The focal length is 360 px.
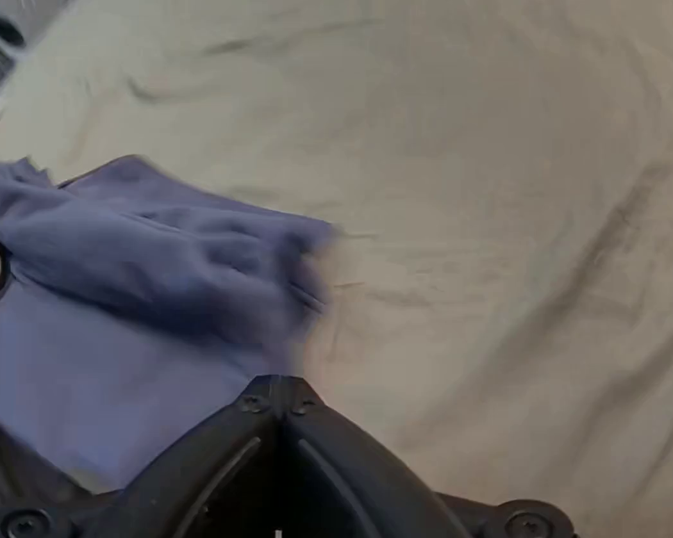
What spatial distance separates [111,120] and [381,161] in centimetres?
27.5

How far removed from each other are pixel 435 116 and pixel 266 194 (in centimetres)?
10.6

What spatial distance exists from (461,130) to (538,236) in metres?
0.070

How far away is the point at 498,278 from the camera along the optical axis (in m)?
0.152

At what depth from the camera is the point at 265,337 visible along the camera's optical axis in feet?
0.495

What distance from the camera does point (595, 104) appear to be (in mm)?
162

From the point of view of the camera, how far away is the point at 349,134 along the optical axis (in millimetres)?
199

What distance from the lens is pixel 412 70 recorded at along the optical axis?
0.666ft

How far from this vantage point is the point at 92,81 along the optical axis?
1.122ft

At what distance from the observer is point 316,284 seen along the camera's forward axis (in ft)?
0.559

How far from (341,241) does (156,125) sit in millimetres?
198

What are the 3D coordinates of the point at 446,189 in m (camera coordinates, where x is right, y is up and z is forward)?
(0.055, 0.038, 0.173)

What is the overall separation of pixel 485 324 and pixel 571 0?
0.251 meters

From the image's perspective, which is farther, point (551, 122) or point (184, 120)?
point (184, 120)

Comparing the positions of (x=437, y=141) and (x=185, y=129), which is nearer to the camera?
(x=437, y=141)

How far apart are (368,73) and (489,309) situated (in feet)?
0.531

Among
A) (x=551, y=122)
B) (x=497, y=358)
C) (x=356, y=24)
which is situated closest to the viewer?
(x=497, y=358)

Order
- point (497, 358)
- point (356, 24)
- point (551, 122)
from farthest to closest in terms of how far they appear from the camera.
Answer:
point (356, 24) > point (551, 122) > point (497, 358)

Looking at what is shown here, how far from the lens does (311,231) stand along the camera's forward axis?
0.181 meters

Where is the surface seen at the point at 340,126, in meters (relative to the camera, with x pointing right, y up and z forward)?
(0.004, 0.083, 0.203)

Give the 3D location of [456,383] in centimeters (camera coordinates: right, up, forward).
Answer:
(5.0, -4.8, 14.4)

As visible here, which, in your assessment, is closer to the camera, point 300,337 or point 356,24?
point 300,337

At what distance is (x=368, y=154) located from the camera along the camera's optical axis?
7.55 inches
